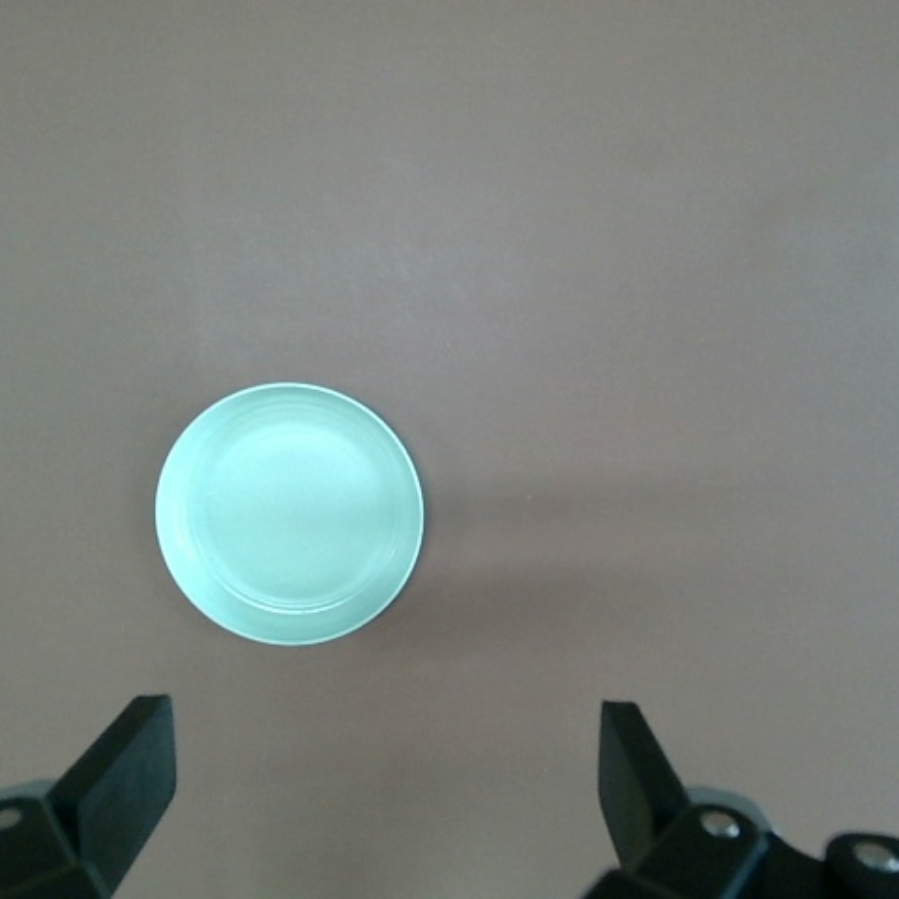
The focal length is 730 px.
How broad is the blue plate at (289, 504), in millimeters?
199 mm
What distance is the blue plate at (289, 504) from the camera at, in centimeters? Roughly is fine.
56 cm
